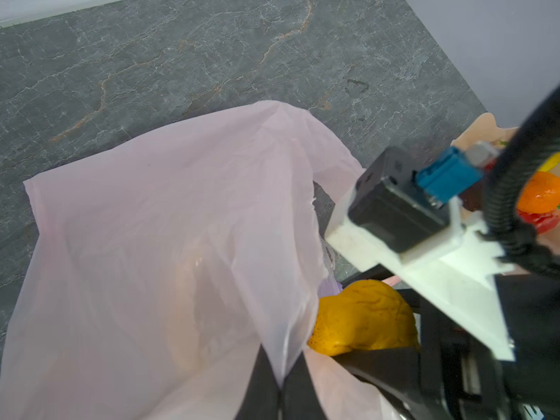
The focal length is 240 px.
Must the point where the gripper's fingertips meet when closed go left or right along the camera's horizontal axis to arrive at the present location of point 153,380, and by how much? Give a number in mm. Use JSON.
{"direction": "left", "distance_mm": 133}

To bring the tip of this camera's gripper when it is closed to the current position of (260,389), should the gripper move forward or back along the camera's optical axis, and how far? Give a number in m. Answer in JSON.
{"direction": "back", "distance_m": 0.027}

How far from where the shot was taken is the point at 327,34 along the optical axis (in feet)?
1.437

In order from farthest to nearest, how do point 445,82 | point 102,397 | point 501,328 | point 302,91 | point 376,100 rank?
point 445,82 > point 376,100 > point 302,91 > point 102,397 > point 501,328

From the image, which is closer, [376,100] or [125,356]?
[125,356]

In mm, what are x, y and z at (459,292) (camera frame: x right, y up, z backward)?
(77, -33, -105)

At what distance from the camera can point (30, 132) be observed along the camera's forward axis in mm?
298

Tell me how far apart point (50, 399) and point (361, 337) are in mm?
314

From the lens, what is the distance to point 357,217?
0.097 meters

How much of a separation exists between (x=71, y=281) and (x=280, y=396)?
0.309 metres

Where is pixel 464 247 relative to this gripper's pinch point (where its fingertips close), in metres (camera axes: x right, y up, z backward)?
(0.082, 0.034, -0.008)

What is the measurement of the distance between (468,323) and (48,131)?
0.459 metres

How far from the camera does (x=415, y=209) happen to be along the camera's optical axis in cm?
8.7

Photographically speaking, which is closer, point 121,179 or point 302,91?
point 121,179

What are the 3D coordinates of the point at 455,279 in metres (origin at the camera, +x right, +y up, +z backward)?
(0.078, -0.029, -0.108)

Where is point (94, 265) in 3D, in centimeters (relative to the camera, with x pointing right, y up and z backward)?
(-21.8, -6.0, -27.1)

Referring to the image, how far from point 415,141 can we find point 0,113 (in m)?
0.620

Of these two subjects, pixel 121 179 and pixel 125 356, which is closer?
pixel 125 356

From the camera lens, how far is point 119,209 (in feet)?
0.956

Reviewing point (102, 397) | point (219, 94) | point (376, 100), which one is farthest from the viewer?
point (376, 100)

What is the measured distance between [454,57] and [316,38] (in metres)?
0.310

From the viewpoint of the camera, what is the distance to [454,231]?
0.278 feet

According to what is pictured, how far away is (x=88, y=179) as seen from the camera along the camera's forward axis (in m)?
0.290

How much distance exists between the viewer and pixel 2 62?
0.313 m

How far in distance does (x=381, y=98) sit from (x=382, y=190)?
1.350ft

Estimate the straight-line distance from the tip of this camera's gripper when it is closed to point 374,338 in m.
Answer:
0.069

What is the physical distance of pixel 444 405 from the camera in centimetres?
9.6
